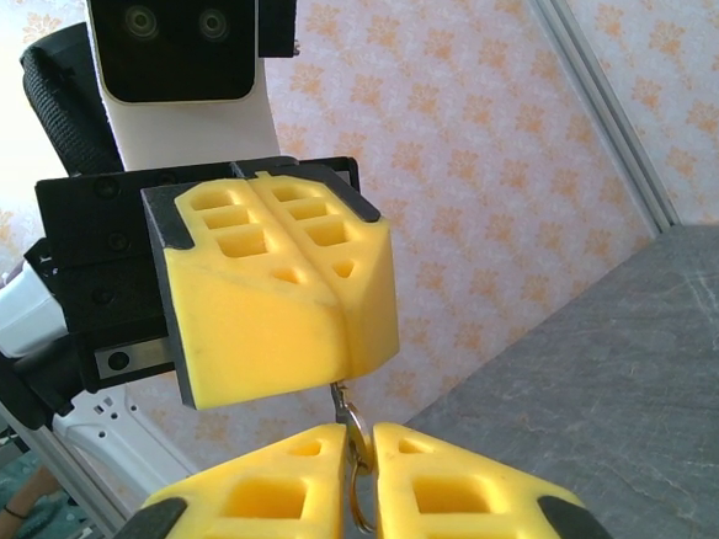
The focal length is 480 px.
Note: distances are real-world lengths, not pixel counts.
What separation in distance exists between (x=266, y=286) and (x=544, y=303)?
0.821 meters

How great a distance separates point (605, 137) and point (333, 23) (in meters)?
0.494

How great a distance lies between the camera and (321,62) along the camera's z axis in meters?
0.735

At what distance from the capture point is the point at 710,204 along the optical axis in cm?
75.1

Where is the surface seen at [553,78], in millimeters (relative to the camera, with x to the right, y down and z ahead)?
(325, -322, 800)

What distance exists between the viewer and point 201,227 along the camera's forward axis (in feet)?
0.337

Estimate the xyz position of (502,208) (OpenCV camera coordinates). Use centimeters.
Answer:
(24.0, -10.2, 80.6)

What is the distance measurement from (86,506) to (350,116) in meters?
0.662

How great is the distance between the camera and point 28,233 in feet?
2.252

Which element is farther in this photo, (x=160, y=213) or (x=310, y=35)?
(x=310, y=35)

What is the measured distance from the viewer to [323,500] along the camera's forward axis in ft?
0.212

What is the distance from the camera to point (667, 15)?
63.7 centimetres

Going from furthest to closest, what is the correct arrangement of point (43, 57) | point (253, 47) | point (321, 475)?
point (43, 57), point (253, 47), point (321, 475)

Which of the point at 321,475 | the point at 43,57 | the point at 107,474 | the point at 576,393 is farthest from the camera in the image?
the point at 107,474

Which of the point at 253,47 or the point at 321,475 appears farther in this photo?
the point at 253,47

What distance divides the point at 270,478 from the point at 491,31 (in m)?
0.852

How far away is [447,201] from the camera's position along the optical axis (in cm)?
78.9

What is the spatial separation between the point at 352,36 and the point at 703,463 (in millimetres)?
693

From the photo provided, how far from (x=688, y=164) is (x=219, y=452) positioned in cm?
86.2

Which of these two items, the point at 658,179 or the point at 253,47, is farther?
the point at 658,179

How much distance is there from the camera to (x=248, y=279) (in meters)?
0.088

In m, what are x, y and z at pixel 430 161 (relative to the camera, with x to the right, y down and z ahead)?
(0.114, -0.175, 0.778)

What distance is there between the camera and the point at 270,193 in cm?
12.2
